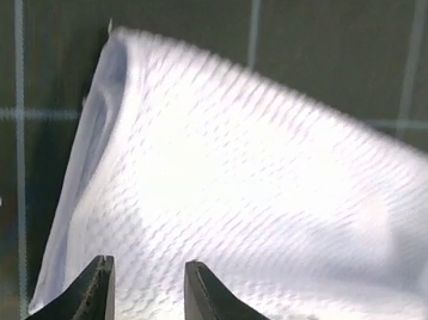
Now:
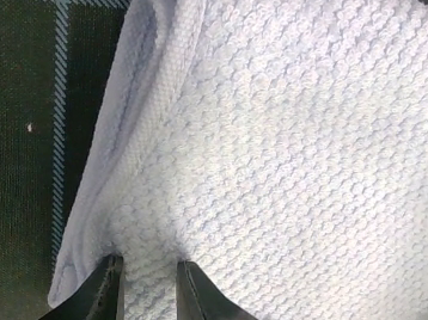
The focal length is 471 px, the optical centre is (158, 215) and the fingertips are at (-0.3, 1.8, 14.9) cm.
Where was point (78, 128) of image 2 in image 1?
[35, 200]
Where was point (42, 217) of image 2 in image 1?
[11, 266]
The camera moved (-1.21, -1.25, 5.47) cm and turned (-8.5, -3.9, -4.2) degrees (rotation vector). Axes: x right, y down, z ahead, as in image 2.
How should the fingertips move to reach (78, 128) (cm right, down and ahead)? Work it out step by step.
Match in image 1: (35, 200)
Lens distortion: small
Without the rotation = (35, 200) rotated by (8.5, 3.9, 4.2) degrees = (71, 122)
Disparity in x = 71 - 78 = -7 px, too small to triangulate
Estimated depth ≈ 13.4 cm
Right of the camera = (x - centre x) * depth / focal length = (78 - 158) * 13.4 / 471 = -2.3 cm
Down from the camera = (y - centre y) * depth / focal length = (128 - 215) * 13.4 / 471 = -2.5 cm
From the fingertips = (right, down, depth) - fingertips = (-2.3, -2.5, 13.4) - (-0.3, 1.8, 14.9) = (-2.0, -4.3, -1.5) cm
Between the fingers? no
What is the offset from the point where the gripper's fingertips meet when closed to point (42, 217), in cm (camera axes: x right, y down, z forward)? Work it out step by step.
Match in image 1: (11, 266)
Lens distortion: small
Without the rotation = (11, 266) rotated by (8.5, 3.9, 4.2) degrees = (45, 186)
Disparity in y = 186 - 217 = -31 px
Pixels from centre = 186 - 215 = -29 px
Depth = (focal length * move down - pixels from centre * move ahead) / disparity = (471 * (-1.25) - (-29) * 5.47) / (-31) = (-588.75 - (-158.63)) / (-31) = -430.12 / (-31) = 13.9 cm
Right of the camera = (x - centre x) * depth / focal length = (42 - 158) * 13.9 / 471 = -3.4 cm
Down from the camera = (y - centre y) * depth / focal length = (217 - 215) * 13.9 / 471 = 0.1 cm
From the fingertips = (right, down, depth) - fingertips = (-3.4, 0.1, 13.9) - (-0.3, 1.8, 14.9) = (-3.1, -1.7, -1.0) cm
Between the fingers? no
